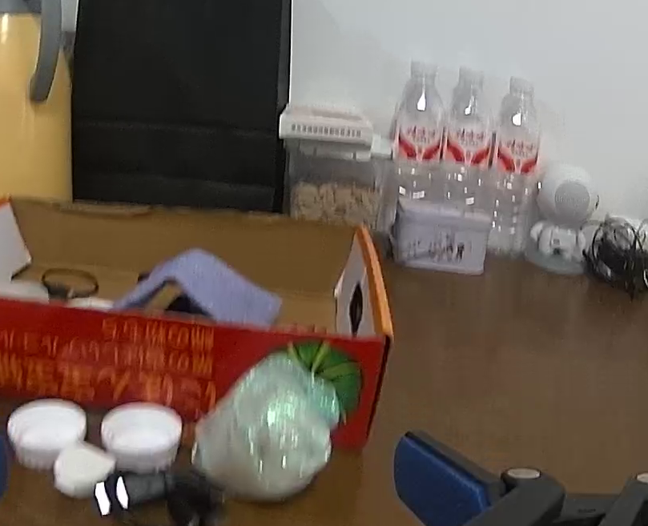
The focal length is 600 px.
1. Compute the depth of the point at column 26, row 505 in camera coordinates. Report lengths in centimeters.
It's roughly 23 centimeters from the lens.
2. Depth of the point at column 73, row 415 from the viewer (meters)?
I'd say 0.28 meters.
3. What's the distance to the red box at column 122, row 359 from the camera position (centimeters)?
That's 30 centimeters.
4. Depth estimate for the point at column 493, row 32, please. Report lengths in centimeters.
The camera is 71 centimeters from the point at column 493, row 32.
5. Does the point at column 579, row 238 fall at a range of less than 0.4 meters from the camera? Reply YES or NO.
NO
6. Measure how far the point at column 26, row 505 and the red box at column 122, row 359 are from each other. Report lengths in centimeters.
Best guess: 9 centimeters.
